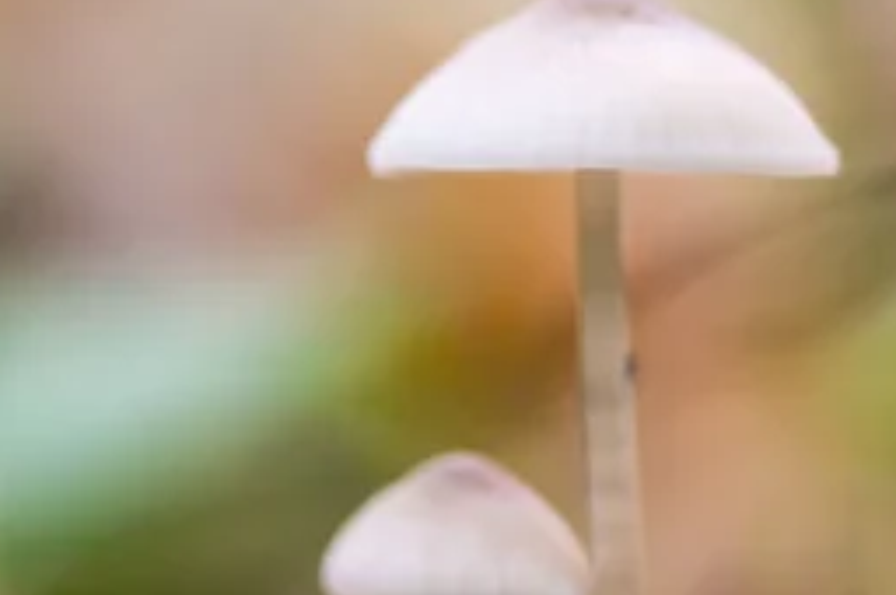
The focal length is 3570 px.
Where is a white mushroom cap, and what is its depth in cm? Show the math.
Location: (603, 99)
Edges: (404, 99), (803, 106)
Size in the image = √((803 - 404)² + (106 - 99)²) = 399 px
Real size ≈ 1.8 cm
Depth = focal length · real size / size in the image = 3570 · 1.8 / 399 = 16.1 cm
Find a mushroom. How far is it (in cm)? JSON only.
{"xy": [610, 124], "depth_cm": 15.9}
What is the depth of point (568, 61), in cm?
16.2
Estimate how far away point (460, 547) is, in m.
0.18
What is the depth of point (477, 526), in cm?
17.8
